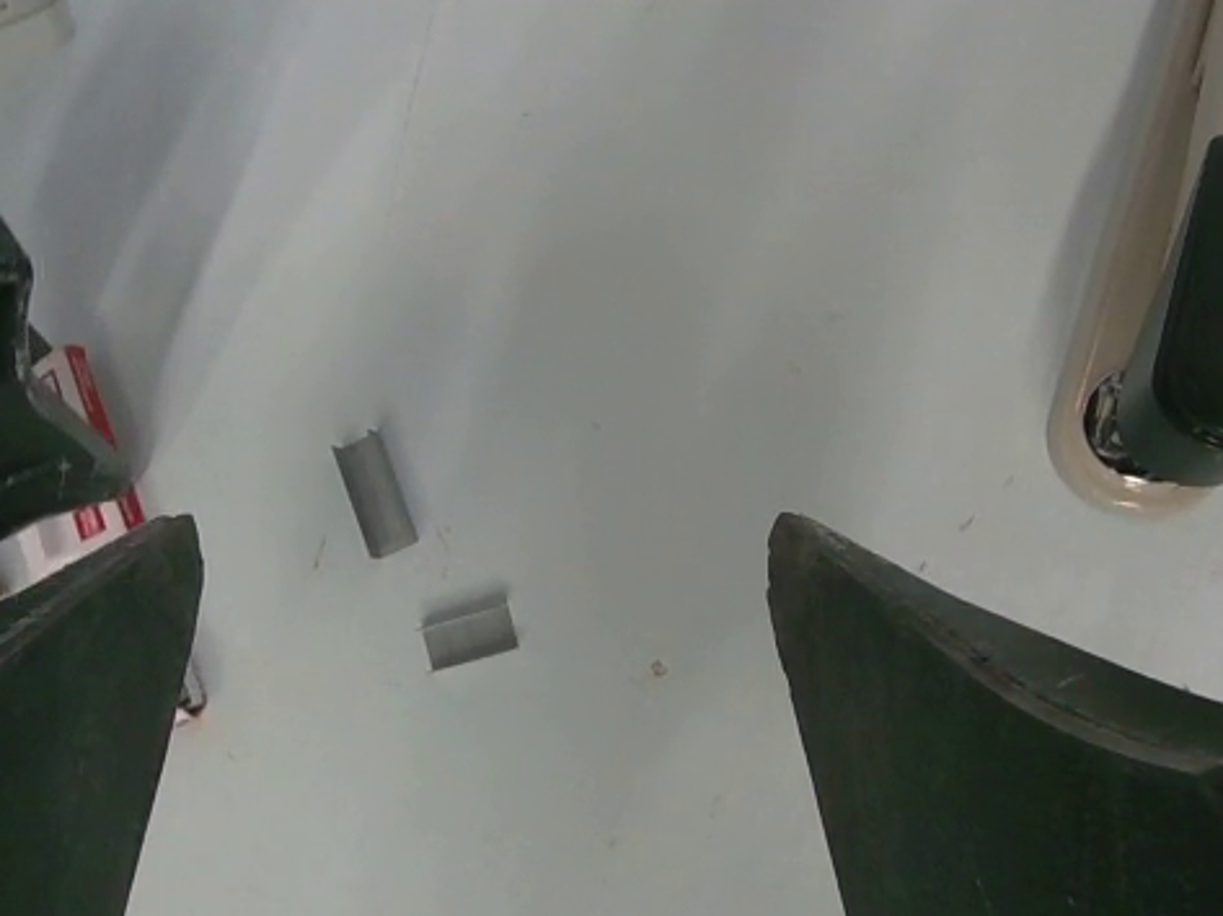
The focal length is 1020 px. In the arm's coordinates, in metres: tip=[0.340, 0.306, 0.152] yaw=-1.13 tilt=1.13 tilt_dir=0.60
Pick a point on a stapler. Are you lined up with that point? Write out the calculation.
Stapler: at (1201, 239)
Going straight down, the gripper lands at: (648, 589)
Error right in the image: about 0.121 m
Error up in the image: about 0.060 m
Image right, in the arm's axes = (cos(yaw), sin(yaw)) = (cos(-1.13), sin(-1.13)) = (0.427, -0.904)
Image up, in the arm's axes = (-sin(yaw), cos(yaw)) = (0.904, 0.427)
Move = error right * image right + error up * image up = 0.121 * (0.427, -0.904) + 0.060 * (0.904, 0.427) = (0.106, -0.084) m
New position = tip + move = (0.340, 0.306) + (0.106, -0.084) = (0.446, 0.222) m
Distance to move = sqrt(0.106^2 + (-0.084)^2) = 0.135 m
Lined up (within 0.02 m)? 0.135 >= 0.02, so no
